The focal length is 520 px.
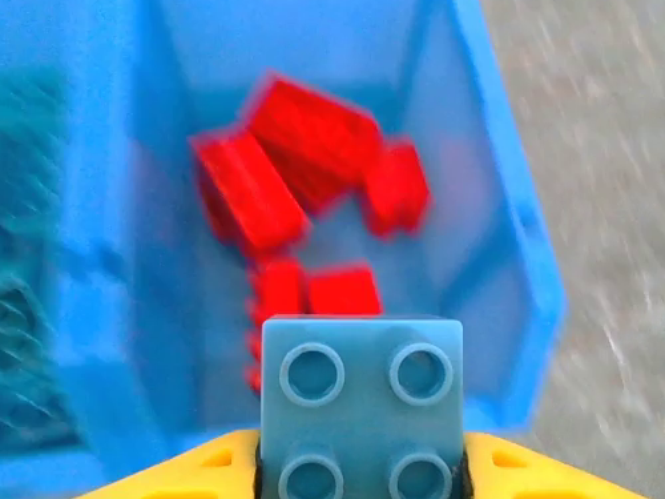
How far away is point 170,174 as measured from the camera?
246 millimetres

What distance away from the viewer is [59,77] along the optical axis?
29.8 centimetres

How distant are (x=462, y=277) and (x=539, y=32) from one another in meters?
0.224

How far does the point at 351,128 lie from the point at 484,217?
0.093 metres

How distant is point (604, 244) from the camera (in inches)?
11.93

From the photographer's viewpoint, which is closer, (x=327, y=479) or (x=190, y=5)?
(x=327, y=479)

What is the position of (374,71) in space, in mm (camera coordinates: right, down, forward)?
(26, -109, 323)

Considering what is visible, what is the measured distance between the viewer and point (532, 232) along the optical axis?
0.588 feet

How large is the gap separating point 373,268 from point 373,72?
12.4 centimetres

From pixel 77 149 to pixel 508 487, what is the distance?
0.567 feet

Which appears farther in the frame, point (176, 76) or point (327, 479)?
point (176, 76)

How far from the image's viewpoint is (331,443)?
0.256 feet

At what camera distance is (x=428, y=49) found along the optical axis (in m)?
0.267

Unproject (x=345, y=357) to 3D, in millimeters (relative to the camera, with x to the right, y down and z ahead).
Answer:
(2, 16, 79)

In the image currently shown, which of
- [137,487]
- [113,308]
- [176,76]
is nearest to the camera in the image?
[137,487]

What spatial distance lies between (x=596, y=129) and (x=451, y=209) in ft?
0.512

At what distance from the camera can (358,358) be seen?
7.9 centimetres

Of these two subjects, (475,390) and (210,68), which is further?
(210,68)

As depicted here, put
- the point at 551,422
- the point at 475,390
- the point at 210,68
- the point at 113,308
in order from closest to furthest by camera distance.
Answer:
the point at 113,308 < the point at 475,390 < the point at 551,422 < the point at 210,68

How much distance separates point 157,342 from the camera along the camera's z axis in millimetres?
194

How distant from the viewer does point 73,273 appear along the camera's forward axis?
16.6cm

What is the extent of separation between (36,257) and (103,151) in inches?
4.29

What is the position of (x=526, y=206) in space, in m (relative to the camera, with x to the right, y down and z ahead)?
(0.069, -0.015, 0.183)
